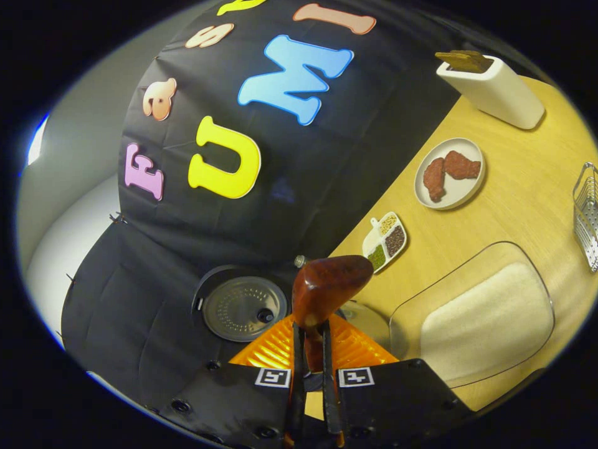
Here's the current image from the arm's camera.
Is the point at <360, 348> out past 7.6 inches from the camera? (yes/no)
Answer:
No.
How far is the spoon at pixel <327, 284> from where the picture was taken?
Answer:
3.0 inches.
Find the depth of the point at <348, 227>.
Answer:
32.6 inches.
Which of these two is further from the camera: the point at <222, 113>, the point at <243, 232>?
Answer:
The point at <243, 232>.
